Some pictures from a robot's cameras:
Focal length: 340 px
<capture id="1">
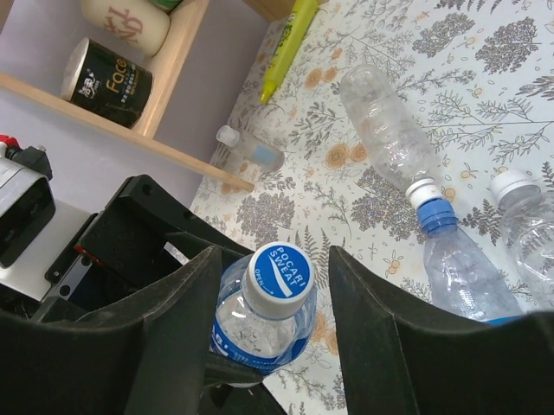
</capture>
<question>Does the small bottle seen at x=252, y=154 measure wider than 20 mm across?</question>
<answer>yes</answer>
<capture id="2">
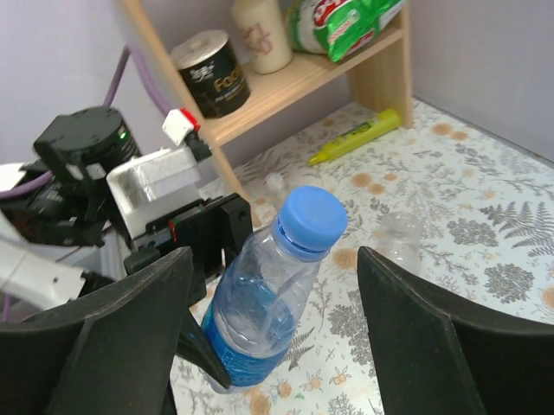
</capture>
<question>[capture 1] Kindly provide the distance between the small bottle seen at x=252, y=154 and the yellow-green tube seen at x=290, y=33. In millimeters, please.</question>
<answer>In the real scene, the small bottle seen at x=252, y=154 and the yellow-green tube seen at x=290, y=33 are separated by 263 mm, point to point.</answer>
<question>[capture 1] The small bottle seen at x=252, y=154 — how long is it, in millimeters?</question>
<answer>The true length of the small bottle seen at x=252, y=154, not its pixel size, is 121 mm.</answer>
